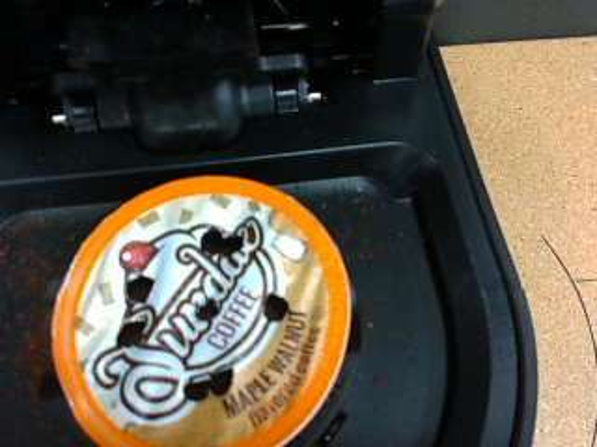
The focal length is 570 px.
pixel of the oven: Not in view.
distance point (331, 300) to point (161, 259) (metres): 0.03
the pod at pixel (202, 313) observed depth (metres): 0.10
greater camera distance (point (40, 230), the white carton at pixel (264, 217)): White carton not found.
